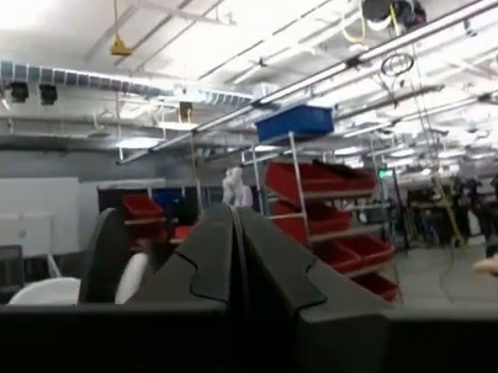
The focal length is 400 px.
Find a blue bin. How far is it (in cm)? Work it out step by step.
Location: (305, 120)
Endpoints: (257, 129), (332, 117)
Apparent size = √((332 − 257)² + (129 − 117)²) = 76 px
Physical size ≈ 60.8 cm
Distance = focal length × physical size / apparent size = 400 × 60.8 / 76 = 320.0 cm
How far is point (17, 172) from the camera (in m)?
5.198
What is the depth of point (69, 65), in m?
4.005
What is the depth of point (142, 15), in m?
3.614
